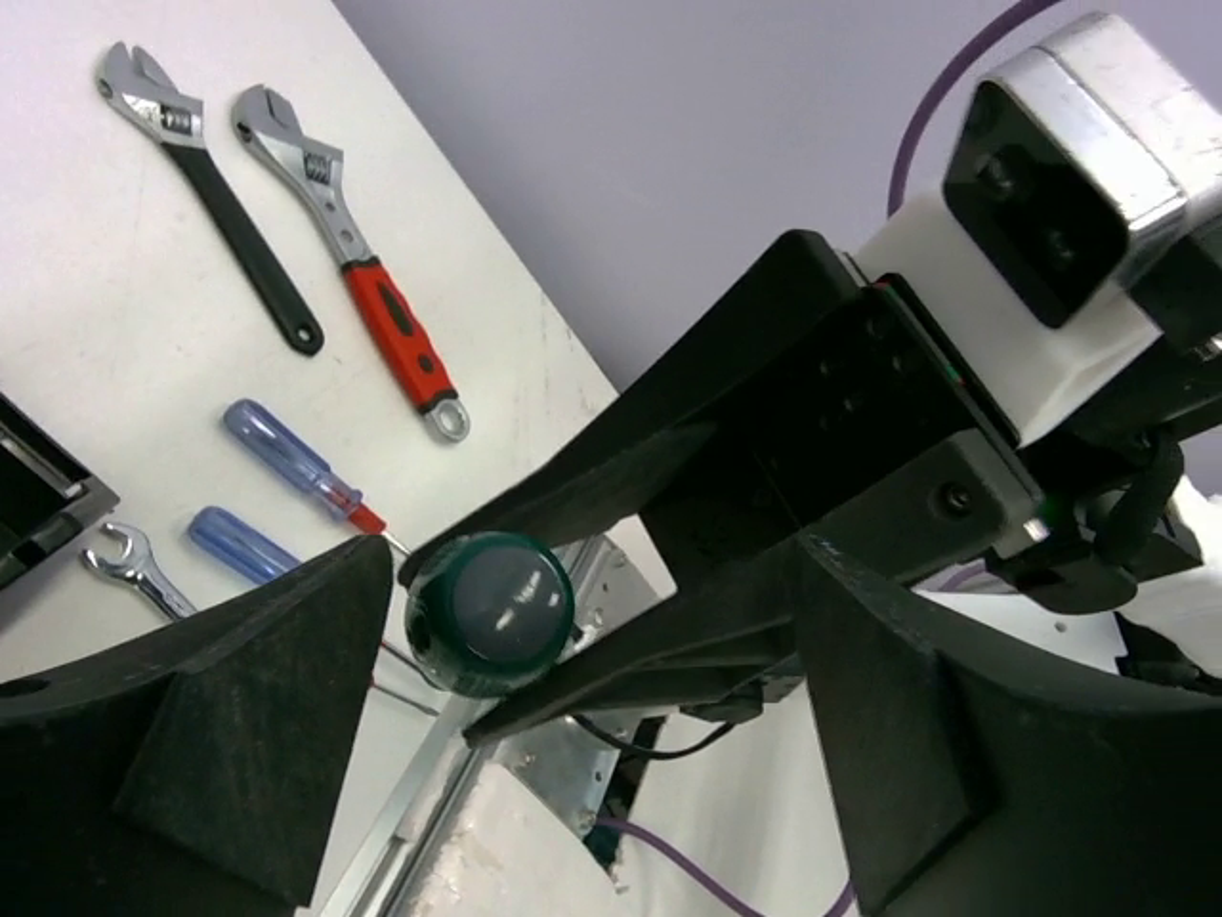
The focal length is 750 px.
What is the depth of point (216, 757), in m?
0.087
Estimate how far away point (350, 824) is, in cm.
36.4
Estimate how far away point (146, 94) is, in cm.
39.8
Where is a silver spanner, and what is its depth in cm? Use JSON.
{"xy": [138, 572], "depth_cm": 32.5}
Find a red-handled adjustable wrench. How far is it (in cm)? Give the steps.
Pixel: (308, 163)
Edges: (253, 87), (469, 421)
Size in pixels = √((469 - 253)² + (421 - 87)²) = 398 px
True size ≈ 24.3 cm
Depth = focal length · true size / size in pixels = 750 · 24.3 / 398 = 45.8 cm
